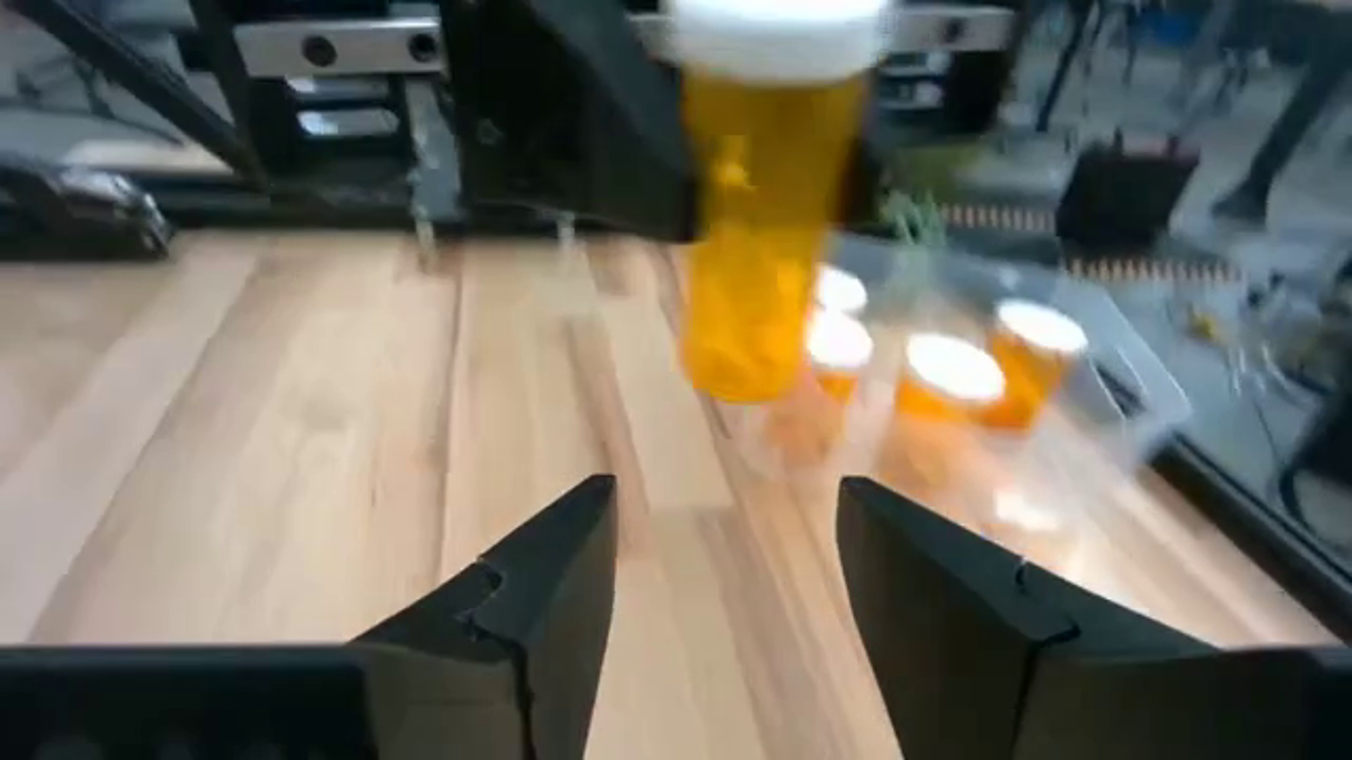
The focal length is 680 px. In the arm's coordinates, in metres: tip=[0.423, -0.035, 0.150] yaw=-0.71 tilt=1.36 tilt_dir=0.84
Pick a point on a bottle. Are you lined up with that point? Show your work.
Bottle: pixel (772, 235)
Spot straight below the gripper: (737, 498)
Offset right in the image ≈ -0.001 m
Offset up in the image ≈ 0.010 m
Image right, in the arm's axes = (cos(yaw), sin(yaw)) = (cos(-0.71), sin(-0.71)) = (0.758, -0.652)
Image up, in the arm's axes = (-sin(yaw), cos(yaw)) = (0.652, 0.758)
Move = offset right × image right + offset up × image up = -0.001 × (0.758, -0.652) + 0.010 × (0.652, 0.758) = (0.006, 0.008) m
Goal = tip + move = (0.423, -0.035) + (0.006, 0.008) = (0.429, -0.027) m
Distance to move = √(0.006² + 0.008²) = 0.010 m
Lined up (within 0.02 m)? 0.010 < 0.02, so yes
